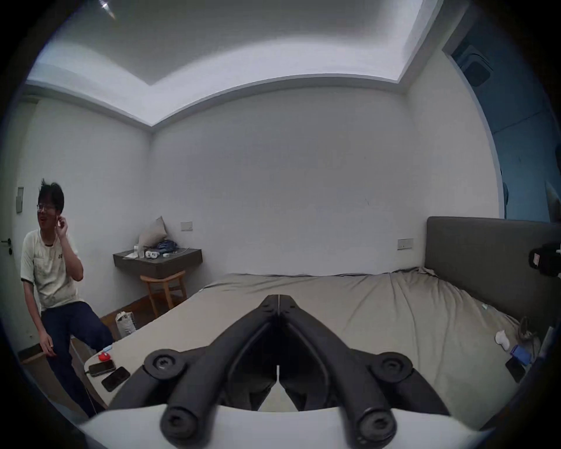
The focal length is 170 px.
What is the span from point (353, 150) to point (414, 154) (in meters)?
0.67

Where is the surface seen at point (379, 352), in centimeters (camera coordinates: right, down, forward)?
(39.7, 51.0, 45.8)

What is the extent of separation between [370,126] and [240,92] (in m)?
1.37

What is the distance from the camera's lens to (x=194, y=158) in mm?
1597

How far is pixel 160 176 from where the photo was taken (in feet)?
5.61

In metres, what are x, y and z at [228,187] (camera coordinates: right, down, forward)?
(-0.512, -0.366, 1.540)

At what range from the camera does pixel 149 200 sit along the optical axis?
176.8 centimetres

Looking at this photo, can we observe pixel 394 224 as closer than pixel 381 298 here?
No

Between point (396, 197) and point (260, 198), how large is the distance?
1243 millimetres

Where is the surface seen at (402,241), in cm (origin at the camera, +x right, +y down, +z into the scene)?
(111.8, 14.5, 125.7)

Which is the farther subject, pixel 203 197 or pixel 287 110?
pixel 203 197

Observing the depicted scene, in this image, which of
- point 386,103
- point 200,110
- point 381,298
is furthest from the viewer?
point 200,110

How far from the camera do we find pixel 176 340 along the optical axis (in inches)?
22.14

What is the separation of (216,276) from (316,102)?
2048 millimetres

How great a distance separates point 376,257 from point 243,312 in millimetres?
1193

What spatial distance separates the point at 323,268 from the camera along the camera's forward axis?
4.658 feet

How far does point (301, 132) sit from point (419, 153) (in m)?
1.21

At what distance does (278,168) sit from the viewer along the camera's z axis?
4.716 feet

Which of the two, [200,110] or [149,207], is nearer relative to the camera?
[200,110]

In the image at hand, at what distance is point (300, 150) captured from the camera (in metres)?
1.39

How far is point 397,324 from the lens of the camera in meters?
0.59

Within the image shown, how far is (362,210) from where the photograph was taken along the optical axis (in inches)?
52.19

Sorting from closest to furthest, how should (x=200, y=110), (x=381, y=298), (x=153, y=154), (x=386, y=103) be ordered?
(x=381, y=298) < (x=386, y=103) < (x=200, y=110) < (x=153, y=154)
